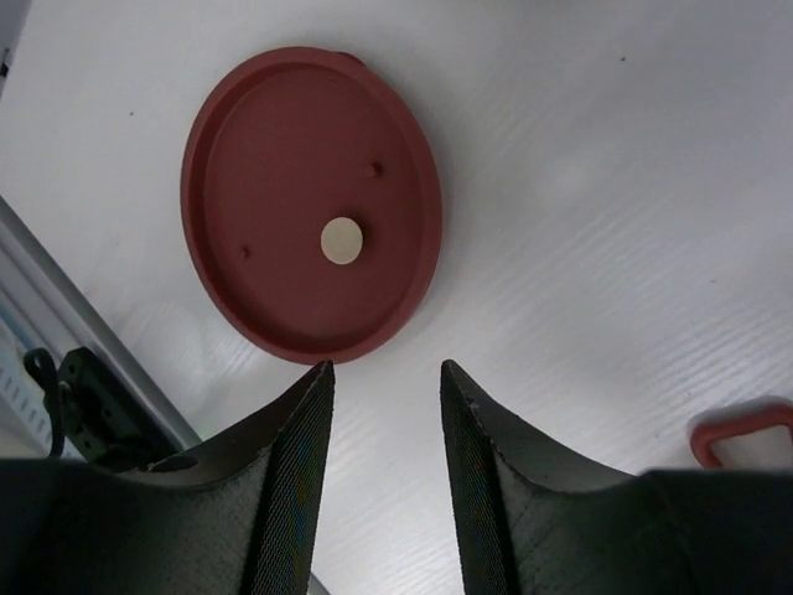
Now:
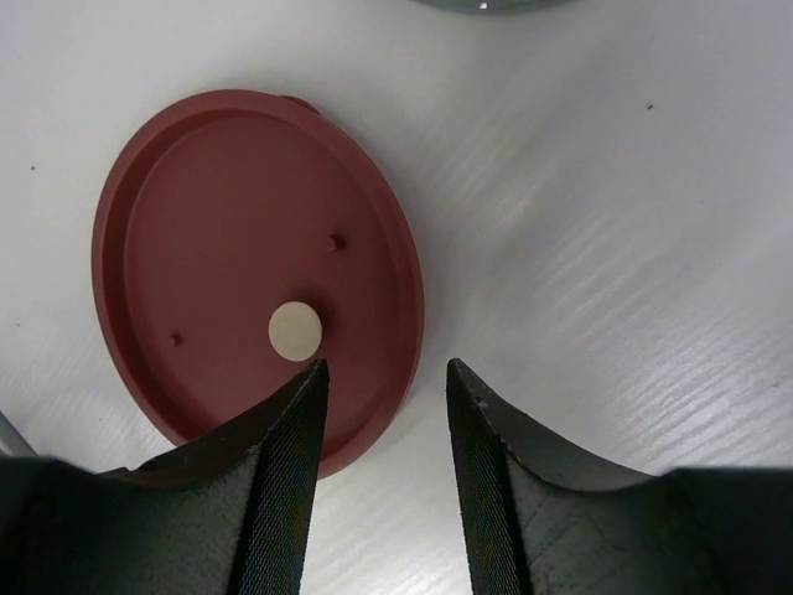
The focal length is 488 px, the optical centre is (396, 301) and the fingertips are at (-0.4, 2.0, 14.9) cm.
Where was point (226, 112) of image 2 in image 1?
[292, 65]
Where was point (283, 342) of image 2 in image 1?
[331, 250]
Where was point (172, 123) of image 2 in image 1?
[249, 74]
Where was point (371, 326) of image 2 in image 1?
[401, 236]
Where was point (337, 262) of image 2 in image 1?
[376, 185]
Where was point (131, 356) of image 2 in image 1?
[210, 266]
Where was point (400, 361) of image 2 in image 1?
[421, 268]
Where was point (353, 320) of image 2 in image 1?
[387, 231]
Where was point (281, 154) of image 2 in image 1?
[335, 99]
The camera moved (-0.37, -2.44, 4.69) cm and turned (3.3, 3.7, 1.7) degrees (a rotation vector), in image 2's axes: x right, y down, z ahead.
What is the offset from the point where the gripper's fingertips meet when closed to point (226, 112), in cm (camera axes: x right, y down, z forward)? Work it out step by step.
Same point in image 1: (292, 65)
Lens distortion: small
Corrected for the turn = (292, 65) rotated by (-3.3, -3.7, -1.7) degrees = (255, 99)
Shift in x = 255 - 226 = 29 px
Pixels from centre = 255 - 396 = -141 px
Depth = (focal length * move right - pixels from centre * move ahead) / shift = (488 * (-0.37) - (-141) * 4.69) / 29 = (-180.56 - (-661.29)) / 29 = 480.73 / 29 = 16.6 cm
Right of the camera = (x - centre x) * depth / focal length = (226 - 396) * 16.6 / 488 = -5.8 cm
Down from the camera = (y - centre y) * depth / focal length = (112 - 301) * 16.6 / 488 = -6.4 cm
Offset = (right, down, depth) - fingertips = (-5.8, -6.4, 16.6) - (-0.4, 2.0, 14.9) = (-5.4, -8.4, 1.7) cm
Is that point where the fingertips would close? no
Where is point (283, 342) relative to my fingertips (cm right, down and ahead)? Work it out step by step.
Same point in image 1: (331, 250)
Lens distortion: small
Corrected for the turn = (331, 250) rotated by (-3.3, -3.7, -1.7) degrees = (298, 280)
Shift in y = 280 - 342 = -62 px
Pixels from centre = 280 - 301 = -21 px
Depth = (focal length * move down - pixels from centre * move ahead) / shift = (488 * (-2.44) - (-21) * 4.69) / (-62) = (-1190.72 - (-98.49)) / (-62) = -1092.23 / (-62) = 17.6 cm
Right of the camera = (x - centre x) * depth / focal length = (283 - 396) * 17.6 / 488 = -4.1 cm
Down from the camera = (y - centre y) * depth / focal length = (342 - 301) * 17.6 / 488 = 1.5 cm
Offset = (right, down, depth) - fingertips = (-4.1, 1.5, 17.6) - (-0.4, 2.0, 14.9) = (-3.7, -0.5, 2.7) cm
Is that point where the fingertips would close? no
